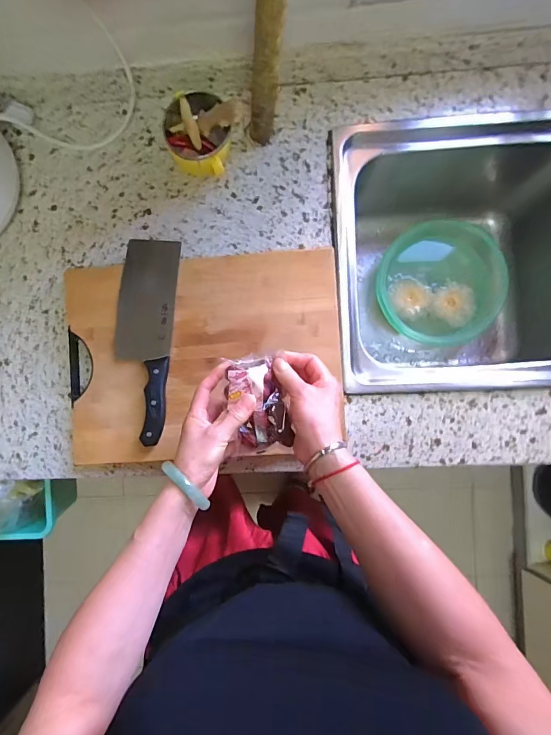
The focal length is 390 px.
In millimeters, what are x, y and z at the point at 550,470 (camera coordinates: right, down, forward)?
(772, 307, 1192)

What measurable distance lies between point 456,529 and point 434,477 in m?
0.184

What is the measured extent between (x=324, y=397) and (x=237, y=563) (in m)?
0.201

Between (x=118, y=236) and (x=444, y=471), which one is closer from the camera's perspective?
(x=118, y=236)

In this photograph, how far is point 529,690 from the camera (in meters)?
0.272

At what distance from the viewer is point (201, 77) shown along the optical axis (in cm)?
62.3

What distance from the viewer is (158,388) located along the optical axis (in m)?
0.536

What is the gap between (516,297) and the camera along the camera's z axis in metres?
0.819

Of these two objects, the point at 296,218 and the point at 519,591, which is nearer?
the point at 296,218

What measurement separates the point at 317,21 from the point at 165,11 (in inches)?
7.69

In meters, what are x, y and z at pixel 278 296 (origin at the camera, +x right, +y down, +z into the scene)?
(-0.002, -0.096, 0.584)

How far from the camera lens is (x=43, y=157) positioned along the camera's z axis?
0.624 m

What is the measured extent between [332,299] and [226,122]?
0.916ft

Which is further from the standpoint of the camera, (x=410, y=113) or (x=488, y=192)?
(x=488, y=192)

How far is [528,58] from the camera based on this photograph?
2.195ft

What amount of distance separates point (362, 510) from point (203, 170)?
20.15 inches

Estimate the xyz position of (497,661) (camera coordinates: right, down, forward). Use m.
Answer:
(0.164, 0.222, 0.290)

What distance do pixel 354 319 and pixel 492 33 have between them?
0.415m

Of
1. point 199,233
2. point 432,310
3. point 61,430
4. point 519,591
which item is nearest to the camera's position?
point 61,430

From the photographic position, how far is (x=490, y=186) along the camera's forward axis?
2.640 feet

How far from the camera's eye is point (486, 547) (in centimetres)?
130.9

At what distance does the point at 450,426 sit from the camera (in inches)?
23.52

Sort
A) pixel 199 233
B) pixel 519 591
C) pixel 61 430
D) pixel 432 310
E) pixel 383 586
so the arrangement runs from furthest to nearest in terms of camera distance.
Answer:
pixel 519 591 > pixel 432 310 > pixel 199 233 > pixel 61 430 > pixel 383 586
